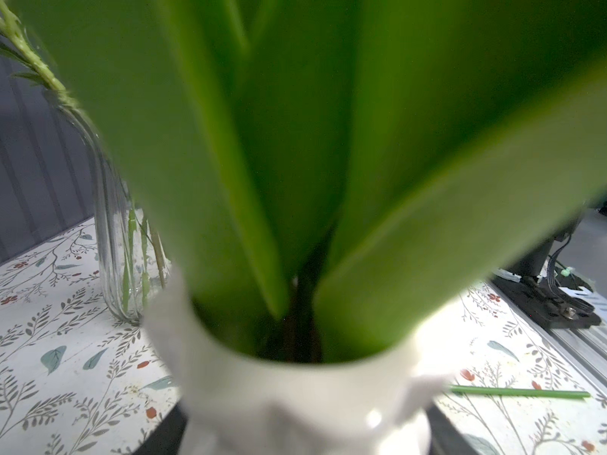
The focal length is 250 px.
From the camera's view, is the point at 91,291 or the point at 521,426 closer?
the point at 521,426

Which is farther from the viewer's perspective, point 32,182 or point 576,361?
point 32,182

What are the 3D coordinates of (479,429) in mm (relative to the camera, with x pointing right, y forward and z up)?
(133, 194, -144)

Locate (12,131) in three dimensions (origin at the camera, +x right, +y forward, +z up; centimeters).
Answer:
(-47.5, 41.3, 14.7)

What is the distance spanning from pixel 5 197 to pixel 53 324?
0.281 m

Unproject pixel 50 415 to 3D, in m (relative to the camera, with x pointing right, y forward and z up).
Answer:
(-0.193, 0.193, -0.134)

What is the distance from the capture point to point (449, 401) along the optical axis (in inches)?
8.37

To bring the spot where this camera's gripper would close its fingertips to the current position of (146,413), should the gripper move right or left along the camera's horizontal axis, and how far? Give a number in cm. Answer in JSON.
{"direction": "left", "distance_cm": 12.2}

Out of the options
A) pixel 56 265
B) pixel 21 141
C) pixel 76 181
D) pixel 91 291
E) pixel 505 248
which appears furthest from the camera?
pixel 76 181

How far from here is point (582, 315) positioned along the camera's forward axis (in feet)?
0.960

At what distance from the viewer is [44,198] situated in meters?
0.468

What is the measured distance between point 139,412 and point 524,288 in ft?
1.450

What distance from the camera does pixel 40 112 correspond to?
0.463 meters

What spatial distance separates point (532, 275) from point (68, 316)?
57.6 cm

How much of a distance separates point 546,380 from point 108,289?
0.415 meters

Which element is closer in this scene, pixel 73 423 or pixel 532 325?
pixel 73 423

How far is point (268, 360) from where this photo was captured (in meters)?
0.073

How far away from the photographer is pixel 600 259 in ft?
1.384

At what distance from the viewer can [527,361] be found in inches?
9.78

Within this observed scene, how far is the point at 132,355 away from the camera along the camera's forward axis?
0.797 ft

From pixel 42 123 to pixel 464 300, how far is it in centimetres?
74.9

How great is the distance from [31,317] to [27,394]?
0.370 ft

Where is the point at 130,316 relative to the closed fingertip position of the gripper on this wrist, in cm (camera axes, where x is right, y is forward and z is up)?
(-17.4, 16.1, -3.4)

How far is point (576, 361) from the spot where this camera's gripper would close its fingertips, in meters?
0.318

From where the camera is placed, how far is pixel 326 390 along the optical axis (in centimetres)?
4.9

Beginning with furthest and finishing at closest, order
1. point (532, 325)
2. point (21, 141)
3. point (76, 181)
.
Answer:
point (76, 181)
point (21, 141)
point (532, 325)

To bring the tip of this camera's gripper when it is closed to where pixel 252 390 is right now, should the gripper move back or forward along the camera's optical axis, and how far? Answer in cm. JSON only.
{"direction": "back", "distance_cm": 4.6}
